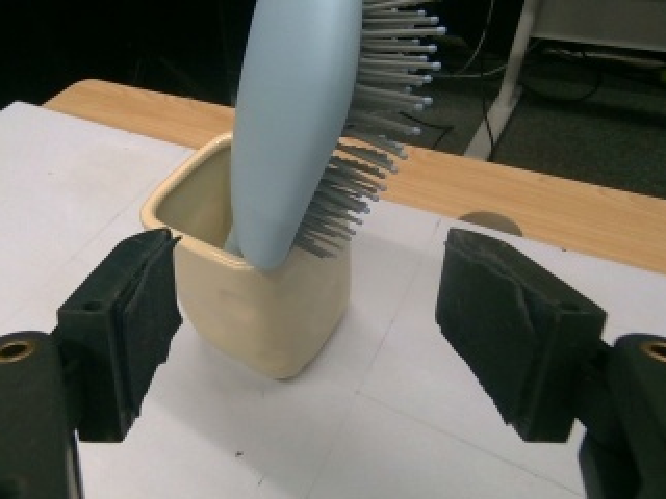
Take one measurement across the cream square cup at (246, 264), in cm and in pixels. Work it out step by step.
True size ≈ 12.1 cm
Opposite edges: (163, 184), (325, 340)
Size in pixels = √((325 − 163)² + (340 − 184)²) = 225 px
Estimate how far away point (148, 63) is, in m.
1.50
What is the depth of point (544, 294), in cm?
7.3
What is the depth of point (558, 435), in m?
0.07
